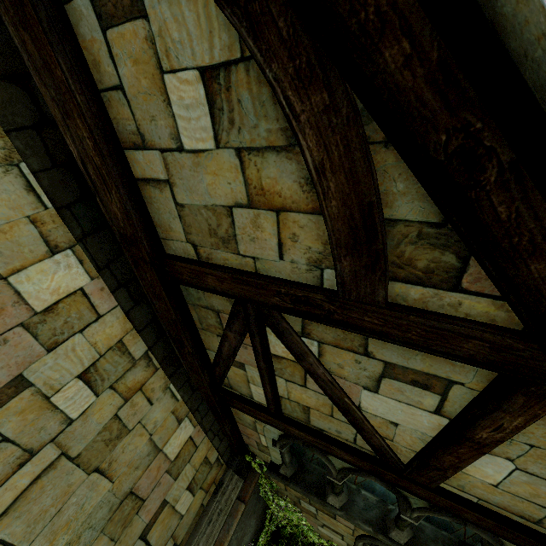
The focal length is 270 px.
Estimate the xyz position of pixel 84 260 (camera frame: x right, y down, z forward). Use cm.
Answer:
(-176, -12, 254)

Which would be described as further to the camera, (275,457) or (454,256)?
(275,457)

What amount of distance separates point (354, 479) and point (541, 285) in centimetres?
546

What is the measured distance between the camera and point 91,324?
2.68 m

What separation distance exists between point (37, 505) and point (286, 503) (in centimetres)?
564

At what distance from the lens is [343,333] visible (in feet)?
7.28

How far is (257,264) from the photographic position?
2219mm

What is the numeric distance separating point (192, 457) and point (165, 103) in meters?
4.74

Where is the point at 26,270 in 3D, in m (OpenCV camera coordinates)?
(-1.97, -0.02, 2.18)

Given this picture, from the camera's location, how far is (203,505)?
4.68m

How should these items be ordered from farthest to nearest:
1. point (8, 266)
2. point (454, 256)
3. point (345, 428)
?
point (345, 428)
point (8, 266)
point (454, 256)

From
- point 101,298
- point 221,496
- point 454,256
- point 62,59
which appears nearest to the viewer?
point 454,256

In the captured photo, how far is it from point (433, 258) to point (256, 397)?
3.12 m

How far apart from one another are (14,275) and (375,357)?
292 centimetres

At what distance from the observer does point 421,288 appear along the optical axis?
167cm

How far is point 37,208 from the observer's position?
86.4 inches

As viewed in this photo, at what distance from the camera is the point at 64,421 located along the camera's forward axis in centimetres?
257

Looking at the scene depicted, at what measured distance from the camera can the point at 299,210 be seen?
5.72 feet

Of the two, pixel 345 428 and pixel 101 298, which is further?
pixel 345 428

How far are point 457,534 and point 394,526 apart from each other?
4.12 ft

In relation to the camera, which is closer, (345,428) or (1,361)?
(1,361)

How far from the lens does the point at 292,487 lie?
4832 mm

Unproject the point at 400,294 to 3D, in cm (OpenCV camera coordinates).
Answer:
(82, 14, 176)
